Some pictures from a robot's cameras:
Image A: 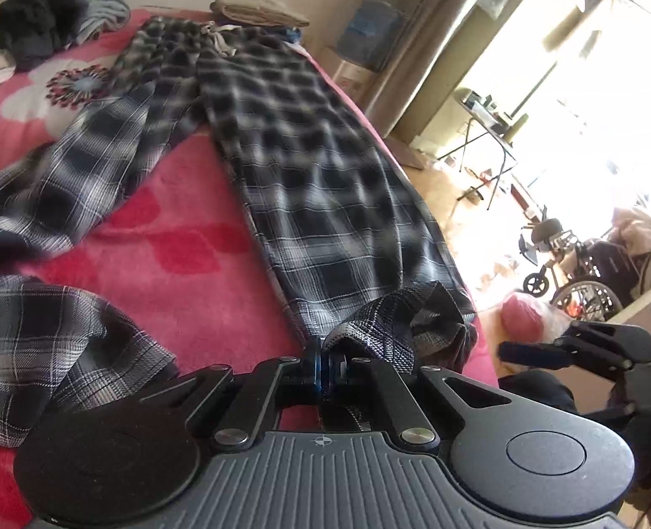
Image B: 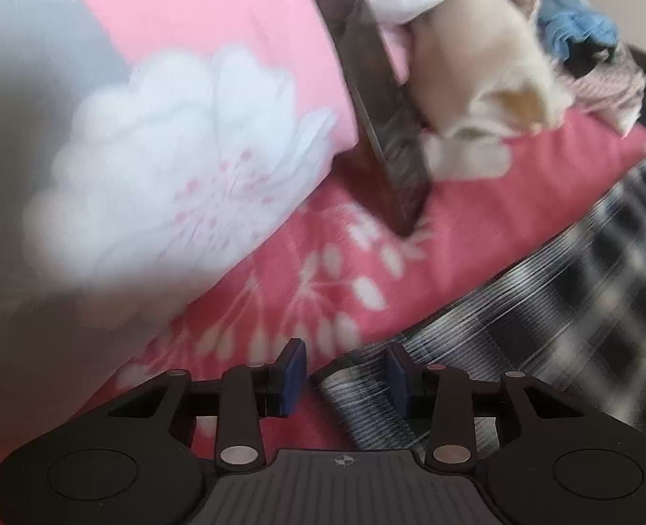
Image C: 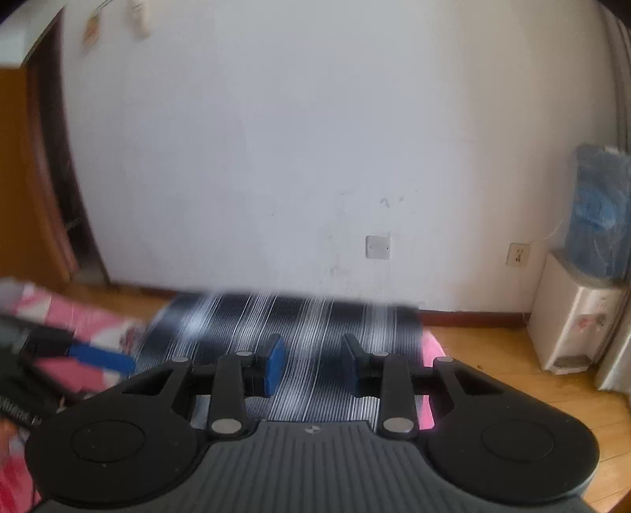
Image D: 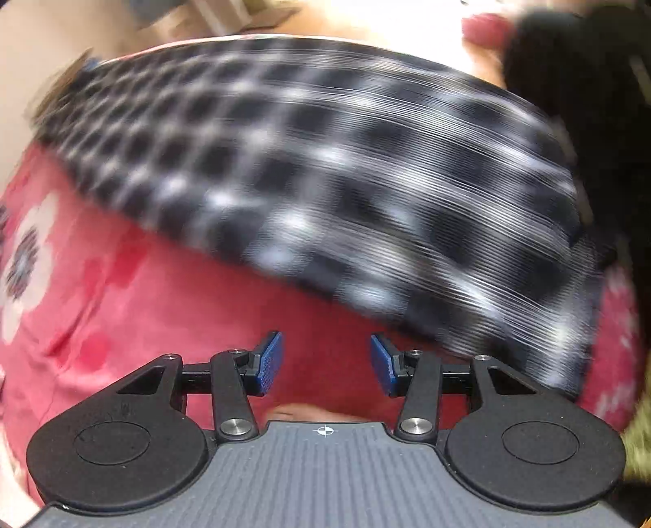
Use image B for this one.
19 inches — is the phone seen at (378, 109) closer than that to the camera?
yes
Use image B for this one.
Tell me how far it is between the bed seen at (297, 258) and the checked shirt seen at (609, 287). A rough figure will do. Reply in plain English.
roughly 8 inches
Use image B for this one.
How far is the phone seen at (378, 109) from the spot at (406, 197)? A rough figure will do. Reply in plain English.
~2 inches
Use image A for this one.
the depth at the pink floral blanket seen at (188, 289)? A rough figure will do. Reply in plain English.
Roughly 8 inches from the viewpoint.
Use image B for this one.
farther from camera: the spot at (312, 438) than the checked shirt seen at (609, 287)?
no
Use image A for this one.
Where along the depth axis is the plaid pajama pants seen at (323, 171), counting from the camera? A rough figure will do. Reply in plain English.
13 inches or so.
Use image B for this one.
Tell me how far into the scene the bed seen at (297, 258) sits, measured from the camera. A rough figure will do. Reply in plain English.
Roughly 8 inches from the viewpoint.
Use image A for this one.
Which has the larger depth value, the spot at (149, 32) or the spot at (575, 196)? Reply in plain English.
Farther: the spot at (575, 196)
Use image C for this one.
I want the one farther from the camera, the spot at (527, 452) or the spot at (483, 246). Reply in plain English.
The spot at (483, 246), by depth.
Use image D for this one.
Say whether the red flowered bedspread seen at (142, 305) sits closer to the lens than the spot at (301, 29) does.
yes
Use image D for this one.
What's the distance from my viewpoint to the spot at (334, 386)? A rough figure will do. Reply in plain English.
Depth: 7 inches.
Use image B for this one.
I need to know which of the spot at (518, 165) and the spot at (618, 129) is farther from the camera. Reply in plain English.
The spot at (618, 129) is the farther one.
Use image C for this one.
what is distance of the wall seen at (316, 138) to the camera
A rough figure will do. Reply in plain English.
Depth: 31 inches.
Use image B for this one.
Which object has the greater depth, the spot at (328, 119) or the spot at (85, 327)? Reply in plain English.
The spot at (328, 119), it's more distant.
